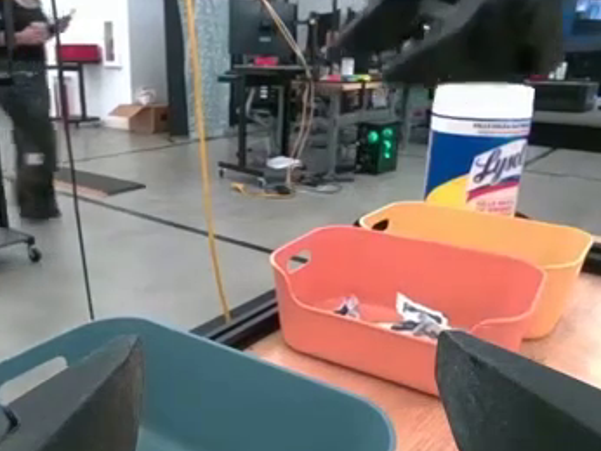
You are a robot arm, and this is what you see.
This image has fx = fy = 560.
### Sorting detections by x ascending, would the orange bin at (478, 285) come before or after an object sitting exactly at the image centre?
After.

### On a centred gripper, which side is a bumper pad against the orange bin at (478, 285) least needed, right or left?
Left.

